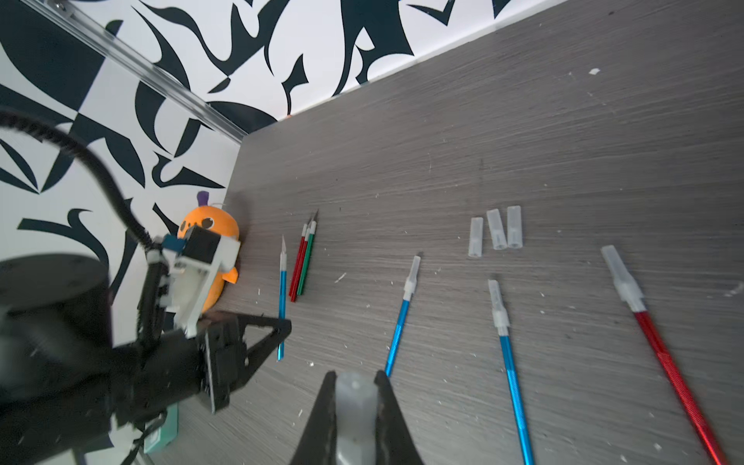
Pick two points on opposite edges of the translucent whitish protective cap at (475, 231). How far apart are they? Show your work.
Physical span ≈ 4.5 cm
Opposite edges: (474, 257), (476, 217)
Span in pixels = √((476 - 474)² + (257 - 217)²) = 40 px
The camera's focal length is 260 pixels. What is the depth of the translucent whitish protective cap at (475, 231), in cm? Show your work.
Depth = focal length · physical span / span in pixels = 260 · 4.5 / 40 = 29.2 cm
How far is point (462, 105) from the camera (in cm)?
36.0
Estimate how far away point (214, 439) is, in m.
0.44
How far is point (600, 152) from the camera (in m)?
0.25
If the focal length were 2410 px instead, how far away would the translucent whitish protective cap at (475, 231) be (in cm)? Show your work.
Depth = focal length · physical span / span in pixels = 2410 · 4.5 / 40 = 271.1 cm
